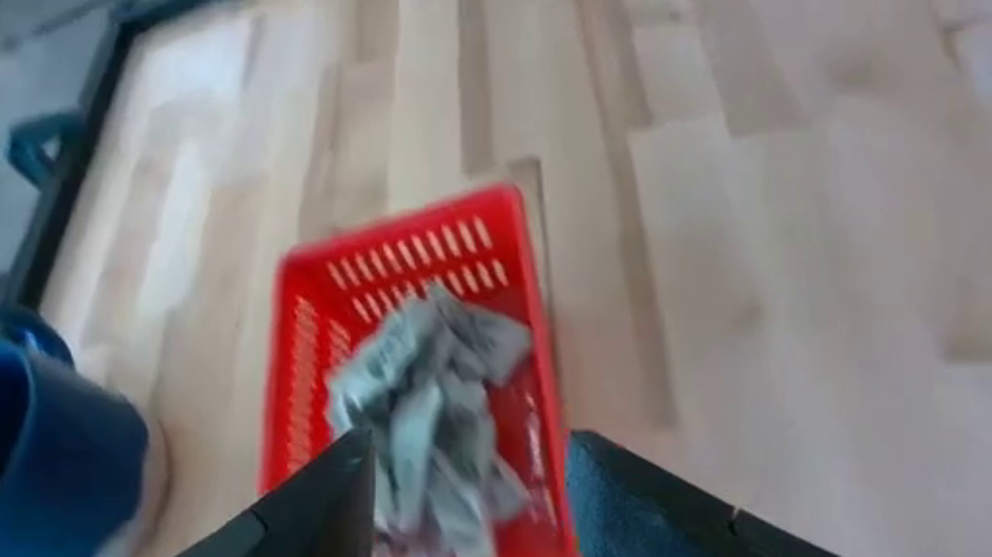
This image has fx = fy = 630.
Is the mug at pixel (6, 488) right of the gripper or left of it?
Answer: Should be left.
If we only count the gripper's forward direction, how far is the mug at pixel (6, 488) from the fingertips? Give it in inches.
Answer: Around 4.5 in to go.
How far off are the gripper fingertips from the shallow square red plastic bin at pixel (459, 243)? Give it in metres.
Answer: About 0.172 m straight-line.
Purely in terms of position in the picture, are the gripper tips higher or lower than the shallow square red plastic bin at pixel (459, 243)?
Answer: In the picture, the gripper tips appear lower than the shallow square red plastic bin at pixel (459, 243).
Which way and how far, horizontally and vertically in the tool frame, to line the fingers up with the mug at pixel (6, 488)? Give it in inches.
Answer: The gripper should go 6.8 in to the left and 3.2 in down.
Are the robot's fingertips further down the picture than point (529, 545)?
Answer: No.
